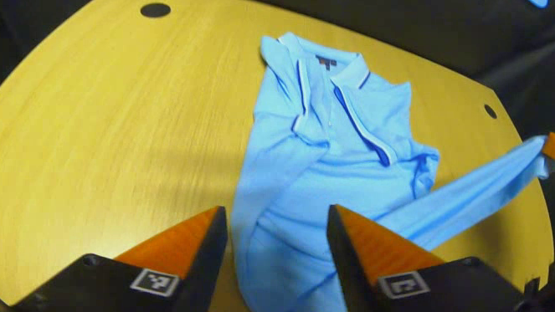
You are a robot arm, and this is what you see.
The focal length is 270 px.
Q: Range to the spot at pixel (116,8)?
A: Roughly 0.337 metres.
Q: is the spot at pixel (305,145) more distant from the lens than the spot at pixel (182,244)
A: Yes.
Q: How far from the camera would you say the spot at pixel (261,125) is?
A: Roughly 0.290 metres.
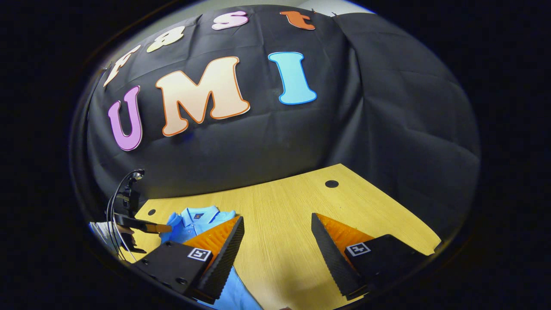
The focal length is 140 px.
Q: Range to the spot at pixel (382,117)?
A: Roughly 0.562 metres.
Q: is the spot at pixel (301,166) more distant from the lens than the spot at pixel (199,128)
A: Yes.
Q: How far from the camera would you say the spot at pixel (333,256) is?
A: Roughly 0.068 metres.
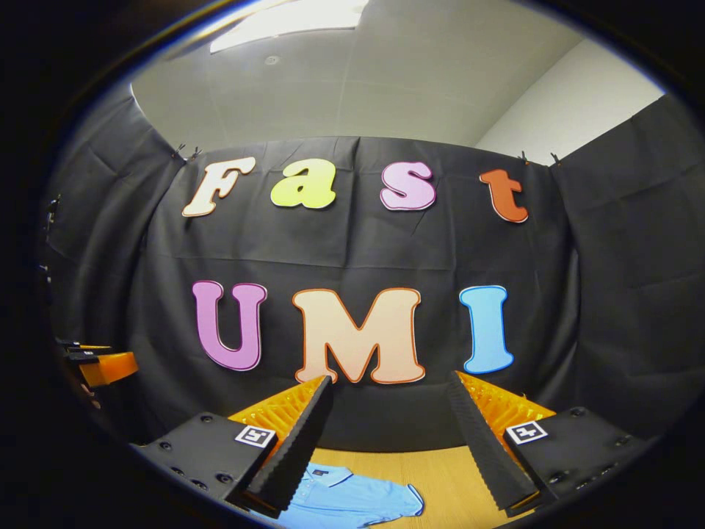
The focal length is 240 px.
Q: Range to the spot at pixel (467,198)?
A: Roughly 0.815 metres.
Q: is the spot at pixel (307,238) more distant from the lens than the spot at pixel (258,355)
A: Yes.
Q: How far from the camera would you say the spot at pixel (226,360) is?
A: Roughly 0.576 metres.
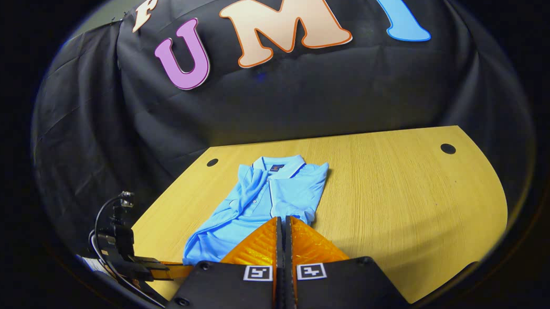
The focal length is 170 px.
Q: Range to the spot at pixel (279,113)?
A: Roughly 0.554 metres.
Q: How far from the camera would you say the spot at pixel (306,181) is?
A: Roughly 0.410 metres.
